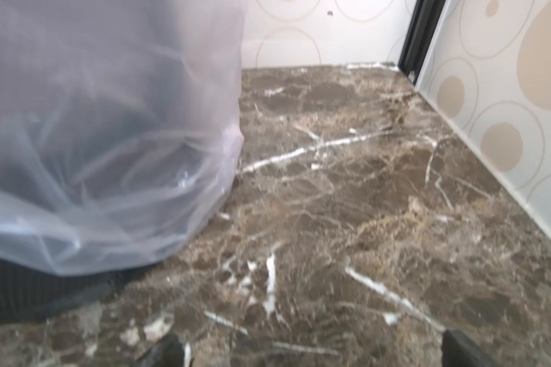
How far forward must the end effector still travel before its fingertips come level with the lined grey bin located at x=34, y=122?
21 millimetres
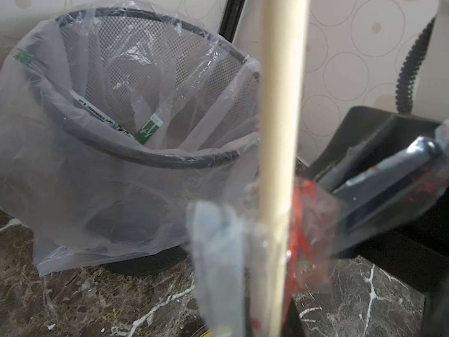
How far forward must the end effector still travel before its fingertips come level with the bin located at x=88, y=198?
127 millimetres
